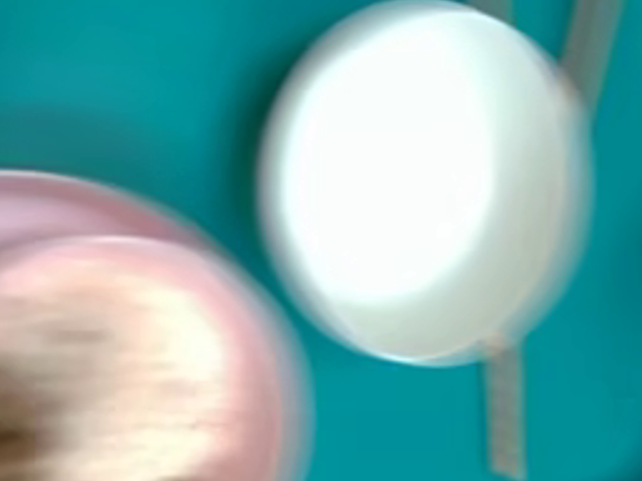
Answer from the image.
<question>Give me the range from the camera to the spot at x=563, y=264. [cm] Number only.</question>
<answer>35.9</answer>
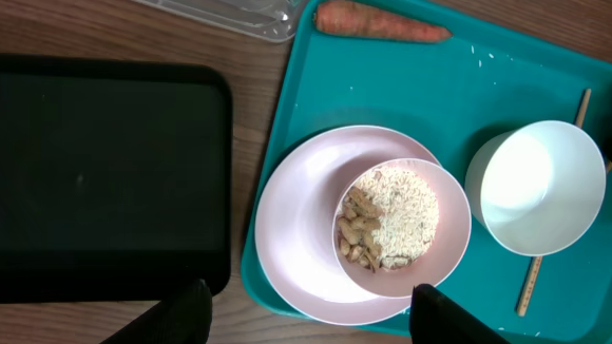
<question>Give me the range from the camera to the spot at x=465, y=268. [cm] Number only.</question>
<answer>34.6</answer>
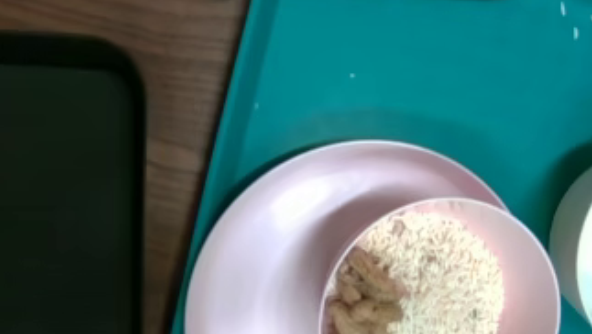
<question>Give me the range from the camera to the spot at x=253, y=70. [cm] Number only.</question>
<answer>30.2</answer>
